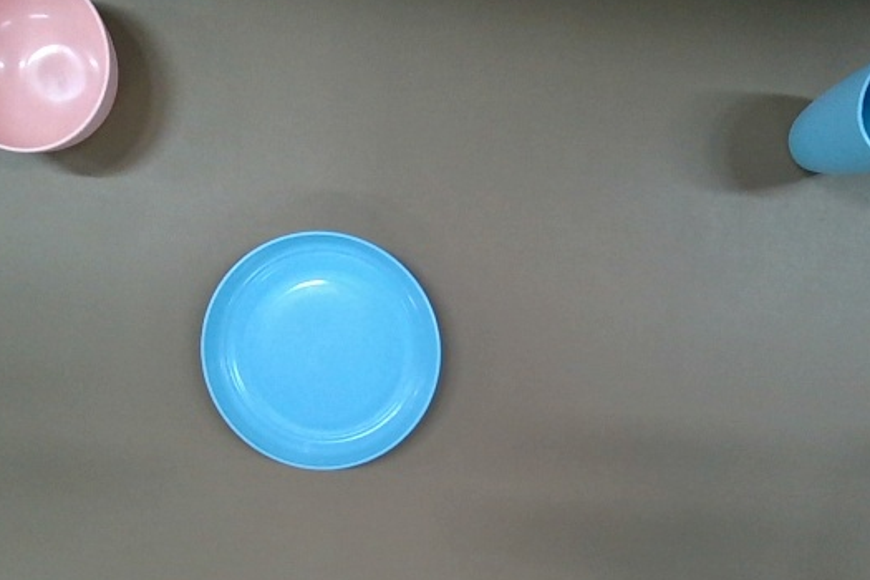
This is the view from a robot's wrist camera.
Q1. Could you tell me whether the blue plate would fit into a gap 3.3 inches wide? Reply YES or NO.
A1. NO

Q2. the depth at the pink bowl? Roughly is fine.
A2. 20 inches

